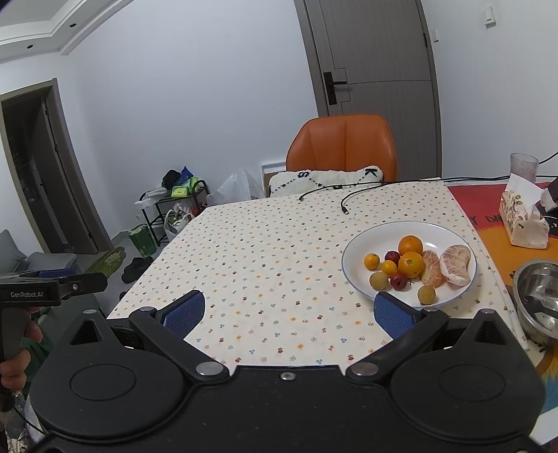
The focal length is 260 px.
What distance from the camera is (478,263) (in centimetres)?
33.3

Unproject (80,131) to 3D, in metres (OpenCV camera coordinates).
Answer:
(-2.125, -1.011, 2.098)

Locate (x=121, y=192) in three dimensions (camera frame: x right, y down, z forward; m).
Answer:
(-1.636, -0.354, 2.389)

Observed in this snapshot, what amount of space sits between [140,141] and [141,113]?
0.838 feet

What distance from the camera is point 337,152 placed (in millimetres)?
1056

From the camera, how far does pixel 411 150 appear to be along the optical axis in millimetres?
1699

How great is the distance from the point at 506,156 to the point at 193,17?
219.7 centimetres

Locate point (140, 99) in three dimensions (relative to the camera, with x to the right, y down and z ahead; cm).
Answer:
(-120.7, -109.2, 186.9)

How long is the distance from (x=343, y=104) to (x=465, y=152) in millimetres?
877

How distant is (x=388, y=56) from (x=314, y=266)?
5.556 ft

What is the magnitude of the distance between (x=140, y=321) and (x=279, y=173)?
106.4cm

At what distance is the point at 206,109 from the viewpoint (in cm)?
184.5

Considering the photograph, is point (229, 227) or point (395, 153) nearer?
point (229, 227)

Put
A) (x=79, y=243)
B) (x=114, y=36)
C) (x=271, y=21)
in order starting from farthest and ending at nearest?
(x=79, y=243) > (x=114, y=36) > (x=271, y=21)

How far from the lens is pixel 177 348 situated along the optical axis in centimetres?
6.4

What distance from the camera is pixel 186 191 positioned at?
1999mm

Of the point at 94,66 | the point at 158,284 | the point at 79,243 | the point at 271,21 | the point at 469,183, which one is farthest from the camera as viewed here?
the point at 79,243

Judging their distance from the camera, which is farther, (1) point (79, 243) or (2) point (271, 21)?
(1) point (79, 243)

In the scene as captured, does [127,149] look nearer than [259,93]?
No

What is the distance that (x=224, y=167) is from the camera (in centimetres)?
206.5

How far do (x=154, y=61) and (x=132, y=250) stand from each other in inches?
70.71

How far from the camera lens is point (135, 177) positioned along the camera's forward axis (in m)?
2.27

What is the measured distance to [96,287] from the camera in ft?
0.65
